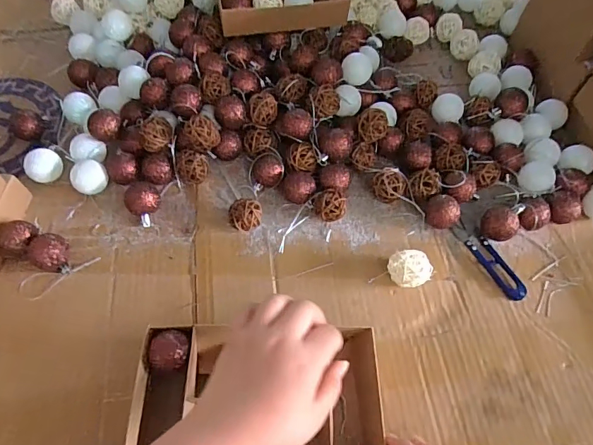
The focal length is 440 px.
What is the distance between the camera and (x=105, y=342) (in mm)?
423

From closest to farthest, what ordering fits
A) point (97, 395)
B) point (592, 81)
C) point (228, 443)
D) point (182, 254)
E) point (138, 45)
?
point (228, 443) → point (97, 395) → point (182, 254) → point (592, 81) → point (138, 45)

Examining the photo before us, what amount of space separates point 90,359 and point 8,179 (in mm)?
215

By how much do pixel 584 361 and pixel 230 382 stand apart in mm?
353

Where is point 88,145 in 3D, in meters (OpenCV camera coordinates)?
(-0.241, -0.089, 0.507)

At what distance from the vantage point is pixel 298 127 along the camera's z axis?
49.8 cm

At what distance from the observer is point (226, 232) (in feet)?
1.603

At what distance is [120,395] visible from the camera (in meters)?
0.404

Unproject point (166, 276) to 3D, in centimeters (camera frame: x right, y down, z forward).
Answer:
(-13.6, 5.7, 46.0)

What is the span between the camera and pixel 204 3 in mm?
595

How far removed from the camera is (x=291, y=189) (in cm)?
48.9

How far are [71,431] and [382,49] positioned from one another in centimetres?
58.8

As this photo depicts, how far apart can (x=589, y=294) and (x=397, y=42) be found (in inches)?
15.84

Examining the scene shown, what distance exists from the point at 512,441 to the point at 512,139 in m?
0.343

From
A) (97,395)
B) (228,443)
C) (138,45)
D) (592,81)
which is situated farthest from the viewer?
(138,45)

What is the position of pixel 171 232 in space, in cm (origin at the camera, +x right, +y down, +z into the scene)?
(-13.9, 1.1, 48.8)

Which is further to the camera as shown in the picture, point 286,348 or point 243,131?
point 243,131

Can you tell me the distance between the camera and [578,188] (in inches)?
19.30

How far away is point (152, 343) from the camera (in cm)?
38.4

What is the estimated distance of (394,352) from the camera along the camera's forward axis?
42.6cm

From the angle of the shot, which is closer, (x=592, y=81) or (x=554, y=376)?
(x=554, y=376)

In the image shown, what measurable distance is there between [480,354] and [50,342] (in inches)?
16.41

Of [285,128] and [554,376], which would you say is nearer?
[554,376]
